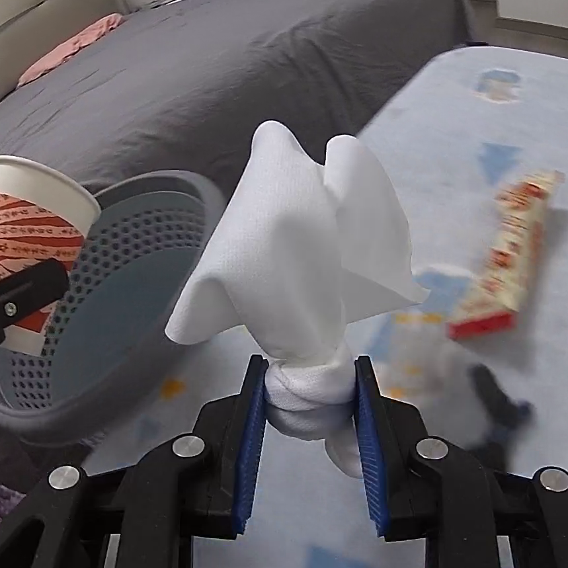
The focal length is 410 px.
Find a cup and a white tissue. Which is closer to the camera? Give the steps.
Cup: pixel (26, 250), depth ≈ 14.4 cm
White tissue: pixel (299, 257), depth ≈ 9.3 cm
Comparison: 9.3 < 14.4
Closer to the camera: white tissue
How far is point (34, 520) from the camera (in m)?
0.05
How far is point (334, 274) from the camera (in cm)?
9.9
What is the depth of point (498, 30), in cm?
155.0
